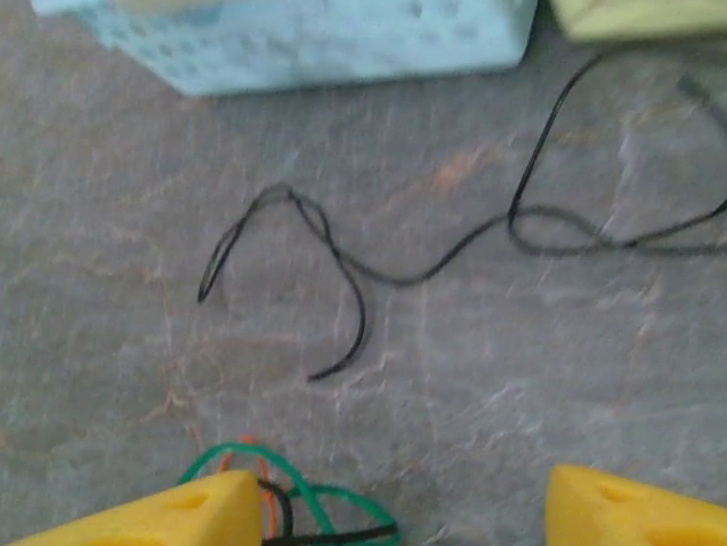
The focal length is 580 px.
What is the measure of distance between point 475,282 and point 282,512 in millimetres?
103

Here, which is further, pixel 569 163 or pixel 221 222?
pixel 221 222

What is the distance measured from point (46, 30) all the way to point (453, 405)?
46.8cm

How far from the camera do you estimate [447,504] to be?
0.17m

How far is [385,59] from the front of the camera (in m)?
0.23

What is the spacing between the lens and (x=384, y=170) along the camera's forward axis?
0.23m

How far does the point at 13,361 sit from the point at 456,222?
0.27 meters

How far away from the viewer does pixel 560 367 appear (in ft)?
0.55

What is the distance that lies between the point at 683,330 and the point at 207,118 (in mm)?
251

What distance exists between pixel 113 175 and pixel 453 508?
271mm

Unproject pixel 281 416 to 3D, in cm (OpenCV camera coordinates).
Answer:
(-3.0, 5.3, 21.5)

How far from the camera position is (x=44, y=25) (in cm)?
47.7

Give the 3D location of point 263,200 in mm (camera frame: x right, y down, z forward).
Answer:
(-45, -33, 262)

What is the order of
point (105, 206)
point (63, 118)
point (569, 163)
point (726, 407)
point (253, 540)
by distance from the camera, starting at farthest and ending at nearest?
point (63, 118)
point (105, 206)
point (569, 163)
point (726, 407)
point (253, 540)

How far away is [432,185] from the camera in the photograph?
215 millimetres

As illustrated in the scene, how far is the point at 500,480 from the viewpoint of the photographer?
165 mm

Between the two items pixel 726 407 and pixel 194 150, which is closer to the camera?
pixel 726 407

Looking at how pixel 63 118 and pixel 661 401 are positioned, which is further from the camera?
pixel 63 118

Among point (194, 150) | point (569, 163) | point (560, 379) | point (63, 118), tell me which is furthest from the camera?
point (63, 118)

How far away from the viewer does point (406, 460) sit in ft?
0.60

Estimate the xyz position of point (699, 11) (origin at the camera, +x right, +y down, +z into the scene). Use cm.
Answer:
(10.1, -7.9, 16.6)

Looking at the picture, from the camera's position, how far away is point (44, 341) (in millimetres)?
316

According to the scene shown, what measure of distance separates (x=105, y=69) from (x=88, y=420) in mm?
241
